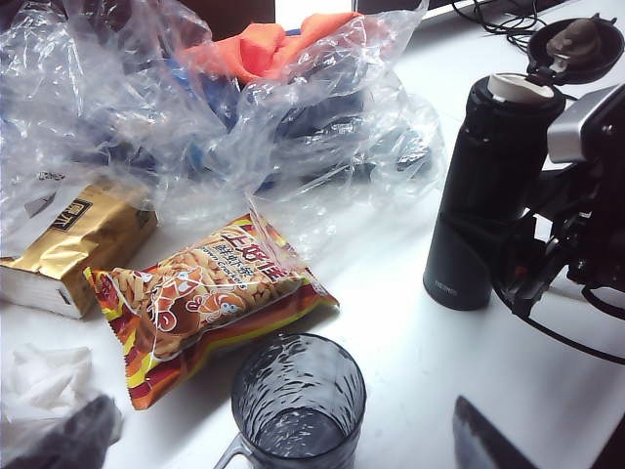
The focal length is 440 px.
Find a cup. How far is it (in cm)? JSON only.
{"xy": [299, 401], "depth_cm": 31.9}
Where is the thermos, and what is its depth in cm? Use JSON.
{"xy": [483, 186], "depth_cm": 32.0}
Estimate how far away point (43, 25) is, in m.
0.379
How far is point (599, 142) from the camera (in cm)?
26.2
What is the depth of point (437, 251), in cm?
39.3
